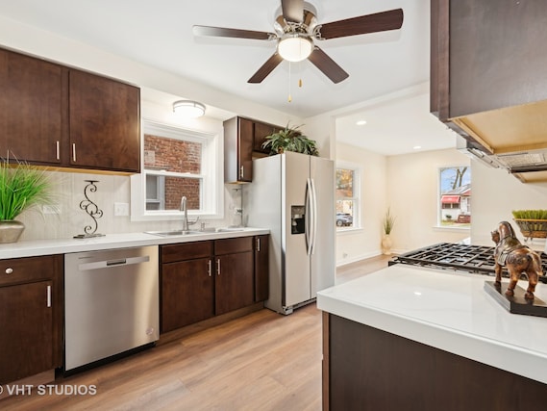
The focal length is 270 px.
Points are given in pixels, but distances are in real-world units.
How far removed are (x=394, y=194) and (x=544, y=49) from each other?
693 centimetres

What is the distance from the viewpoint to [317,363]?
210cm

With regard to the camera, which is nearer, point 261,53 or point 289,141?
point 261,53

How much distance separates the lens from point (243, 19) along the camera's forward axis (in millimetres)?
2001

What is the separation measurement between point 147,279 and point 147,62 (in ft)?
6.56

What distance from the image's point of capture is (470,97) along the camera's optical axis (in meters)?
0.56

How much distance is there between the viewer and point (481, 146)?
897 mm

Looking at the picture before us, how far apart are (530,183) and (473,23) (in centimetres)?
233

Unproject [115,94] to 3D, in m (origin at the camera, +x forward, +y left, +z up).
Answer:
(2.34, 1.39, 0.97)

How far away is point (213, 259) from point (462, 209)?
5853 millimetres

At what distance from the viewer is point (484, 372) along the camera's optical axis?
65 cm

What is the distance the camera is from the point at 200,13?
1.93 meters

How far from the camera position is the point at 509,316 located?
72 cm

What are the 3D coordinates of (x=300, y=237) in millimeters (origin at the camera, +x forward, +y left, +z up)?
(3216, -315, -377)

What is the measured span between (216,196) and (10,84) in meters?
2.06

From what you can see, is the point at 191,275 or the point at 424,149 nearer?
the point at 191,275

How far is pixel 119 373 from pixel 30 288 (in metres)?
0.85

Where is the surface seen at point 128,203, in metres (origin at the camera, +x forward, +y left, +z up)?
(2.69, 1.47, 0.02)

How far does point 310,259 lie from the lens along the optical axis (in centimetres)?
332

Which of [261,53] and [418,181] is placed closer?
[261,53]

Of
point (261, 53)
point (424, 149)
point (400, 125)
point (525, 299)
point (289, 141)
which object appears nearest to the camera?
point (525, 299)

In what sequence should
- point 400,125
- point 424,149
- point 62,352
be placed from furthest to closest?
point 424,149, point 400,125, point 62,352

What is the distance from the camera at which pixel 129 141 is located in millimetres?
2408
